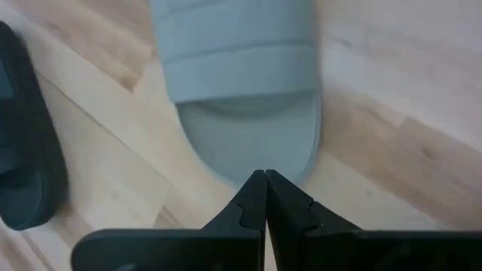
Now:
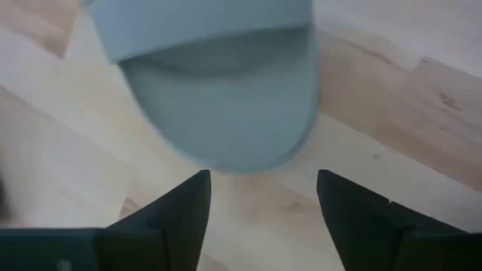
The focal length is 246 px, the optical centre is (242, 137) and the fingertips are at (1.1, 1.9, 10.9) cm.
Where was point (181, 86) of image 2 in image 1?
[218, 122]
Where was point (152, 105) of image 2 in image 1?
[195, 134]
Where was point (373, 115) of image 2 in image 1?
[367, 159]
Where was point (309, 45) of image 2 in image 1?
[314, 103]
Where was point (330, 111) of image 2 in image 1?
[333, 152]
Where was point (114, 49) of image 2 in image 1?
[176, 95]
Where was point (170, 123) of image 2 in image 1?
[207, 149]
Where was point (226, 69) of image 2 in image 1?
[252, 112]
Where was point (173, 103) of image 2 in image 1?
[211, 133]
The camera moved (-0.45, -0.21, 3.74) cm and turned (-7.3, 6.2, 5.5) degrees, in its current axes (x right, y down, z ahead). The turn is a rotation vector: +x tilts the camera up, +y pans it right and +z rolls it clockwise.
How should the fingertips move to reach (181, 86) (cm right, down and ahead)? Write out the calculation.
Same point in image 1: (218, 122)
Lens distortion: small
With the camera's turn undone = (218, 122) rotated by (7.3, -6.2, -5.5) degrees = (187, 93)
Shift in y = 93 - 86 = 7 px, too small to triangulate
Depth by eye ~ 12.7 cm
Right of the camera = (x - centre x) * depth / focal length = (181 - 242) * 12.7 / 246 = -3.1 cm
Down from the camera = (y - centre y) * depth / focal length = (86 - 137) * 12.7 / 246 = -2.6 cm
From the fingertips = (right, down, depth) - fingertips = (-3.1, -2.6, 12.7) - (1.1, 1.9, 10.9) = (-4.2, -4.5, 1.8) cm
Would the fingertips close on that exact spot? no
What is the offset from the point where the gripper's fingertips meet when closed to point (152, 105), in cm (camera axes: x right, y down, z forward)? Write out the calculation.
Same point in image 1: (195, 134)
Lens distortion: small
With the camera's turn undone = (195, 134) rotated by (7.3, -6.2, -5.5) degrees = (165, 108)
Shift in x = 165 - 152 = 13 px
Pixels from centre = 165 - 242 = -77 px
Depth = (focal length * move right - pixels from centre * move ahead) / shift = (246 * (-0.45) - (-77) * 3.74) / 13 = (-110.7 - (-287.98)) / 13 = 177.28 / 13 = 13.6 cm
Right of the camera = (x - centre x) * depth / focal length = (152 - 242) * 13.6 / 246 = -5.0 cm
Down from the camera = (y - centre y) * depth / focal length = (105 - 137) * 13.6 / 246 = -1.8 cm
From the fingertips = (right, down, depth) - fingertips = (-5.0, -1.8, 13.6) - (1.1, 1.9, 10.9) = (-6.1, -3.7, 2.7) cm
Would the fingertips close on that exact spot? no
